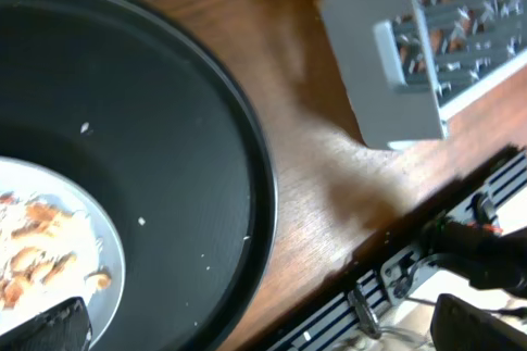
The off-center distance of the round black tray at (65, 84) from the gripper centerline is 5.8 in to the left.
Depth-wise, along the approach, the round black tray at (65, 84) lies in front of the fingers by 7.9 in.
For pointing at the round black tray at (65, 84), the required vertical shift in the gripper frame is up.
